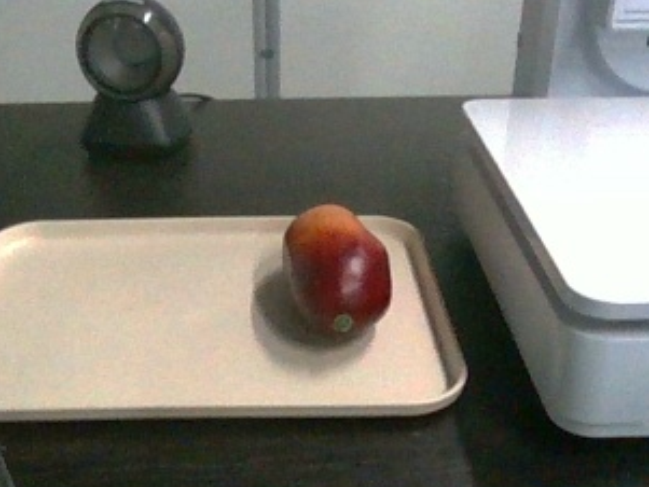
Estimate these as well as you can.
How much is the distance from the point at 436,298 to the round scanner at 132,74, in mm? 363 mm
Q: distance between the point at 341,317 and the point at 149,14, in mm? 386 mm
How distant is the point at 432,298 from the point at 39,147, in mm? 422 mm
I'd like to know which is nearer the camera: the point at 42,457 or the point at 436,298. the point at 42,457
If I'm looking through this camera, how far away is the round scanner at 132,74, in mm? 745 mm
